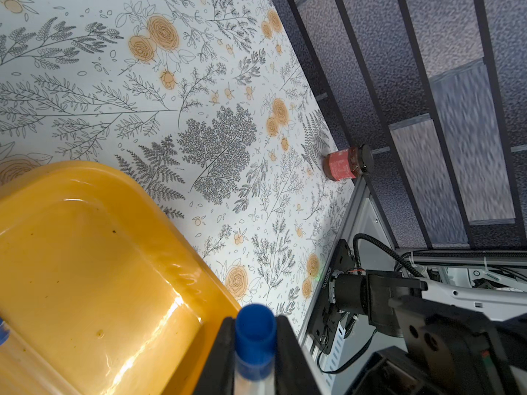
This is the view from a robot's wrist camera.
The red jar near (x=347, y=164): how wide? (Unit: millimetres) 55 mm
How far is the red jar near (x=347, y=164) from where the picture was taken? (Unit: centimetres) 47.6 cm
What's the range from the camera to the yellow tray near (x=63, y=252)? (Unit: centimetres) 20.3 cm
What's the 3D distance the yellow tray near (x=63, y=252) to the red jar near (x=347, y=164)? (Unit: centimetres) 44.2 cm
